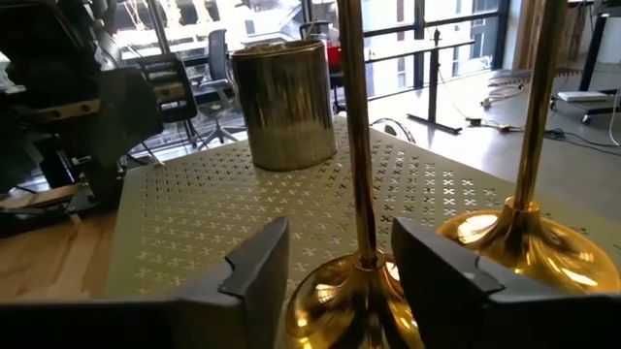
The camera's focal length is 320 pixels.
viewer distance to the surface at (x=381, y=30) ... 411 cm
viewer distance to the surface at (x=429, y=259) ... 8 cm
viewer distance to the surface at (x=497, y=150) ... 246 cm
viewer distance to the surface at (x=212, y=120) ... 337 cm
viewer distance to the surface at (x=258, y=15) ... 339 cm
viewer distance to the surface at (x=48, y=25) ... 22 cm
